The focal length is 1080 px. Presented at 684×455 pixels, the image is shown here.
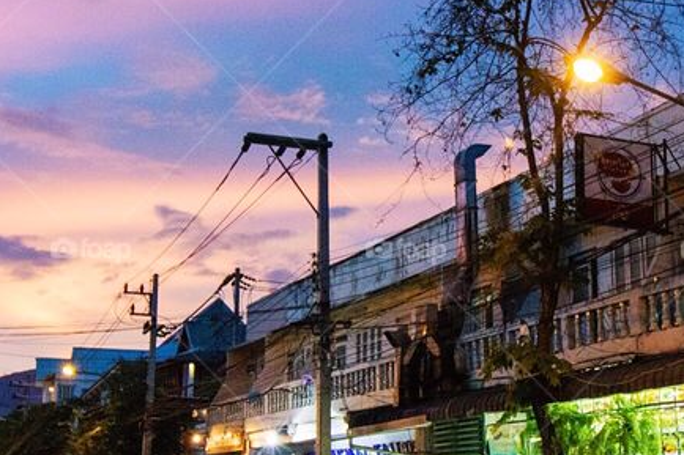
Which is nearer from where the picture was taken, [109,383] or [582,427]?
[582,427]

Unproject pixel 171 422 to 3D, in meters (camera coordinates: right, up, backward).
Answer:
(-7.60, -8.72, -47.78)

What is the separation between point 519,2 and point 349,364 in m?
15.5

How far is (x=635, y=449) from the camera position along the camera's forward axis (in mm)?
19038

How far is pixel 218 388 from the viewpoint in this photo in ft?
157

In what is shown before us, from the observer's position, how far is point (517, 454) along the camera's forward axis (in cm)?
2173

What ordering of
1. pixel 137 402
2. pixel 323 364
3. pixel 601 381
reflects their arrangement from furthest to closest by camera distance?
pixel 137 402, pixel 323 364, pixel 601 381

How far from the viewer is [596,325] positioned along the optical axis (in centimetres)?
1998

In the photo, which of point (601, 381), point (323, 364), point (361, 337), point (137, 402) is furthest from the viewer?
point (137, 402)

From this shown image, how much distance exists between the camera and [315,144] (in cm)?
2614

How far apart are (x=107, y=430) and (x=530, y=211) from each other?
30.8m

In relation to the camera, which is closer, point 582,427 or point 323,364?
point 582,427

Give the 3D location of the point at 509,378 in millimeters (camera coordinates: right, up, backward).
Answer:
(3463, -3121, -21943)

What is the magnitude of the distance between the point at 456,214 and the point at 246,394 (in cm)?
1712

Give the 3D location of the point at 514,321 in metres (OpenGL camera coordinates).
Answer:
(3.84, -2.10, -23.69)

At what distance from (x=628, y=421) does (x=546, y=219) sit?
12.9 ft

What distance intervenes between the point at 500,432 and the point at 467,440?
7.16 feet

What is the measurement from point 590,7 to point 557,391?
22.3ft

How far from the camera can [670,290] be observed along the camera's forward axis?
59.4 ft

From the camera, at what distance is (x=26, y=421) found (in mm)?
67672

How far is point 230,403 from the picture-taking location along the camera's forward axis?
41.8 m

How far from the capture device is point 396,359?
27952mm
